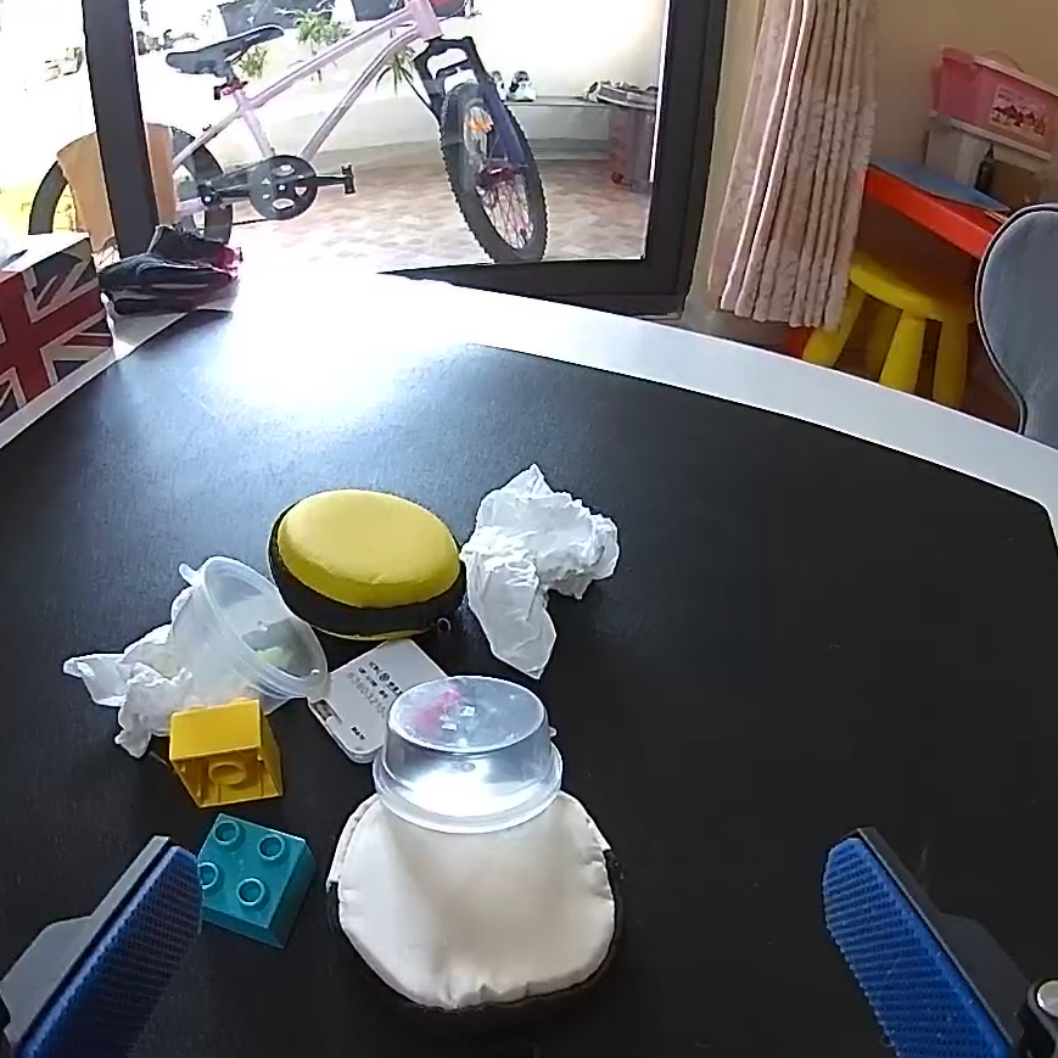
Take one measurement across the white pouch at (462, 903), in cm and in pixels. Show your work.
Actual size ~ 8.1 cm
Edge pixels: (335, 906), (617, 900)
Size in pixels = sqrt((617 - 335)**2 + (906 - 900)**2) = 282 px
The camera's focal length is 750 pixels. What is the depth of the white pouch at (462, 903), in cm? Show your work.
Distance from the camera = focal length * actual size / size in pixels = 750 * 8.1 / 282 = 21.5 cm
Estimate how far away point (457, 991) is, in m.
0.186
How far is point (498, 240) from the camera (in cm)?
145.1
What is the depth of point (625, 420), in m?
0.409
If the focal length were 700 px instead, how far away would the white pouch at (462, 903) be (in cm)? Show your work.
Distance from the camera = focal length * actual size / size in pixels = 700 * 8.1 / 282 = 20.1 cm
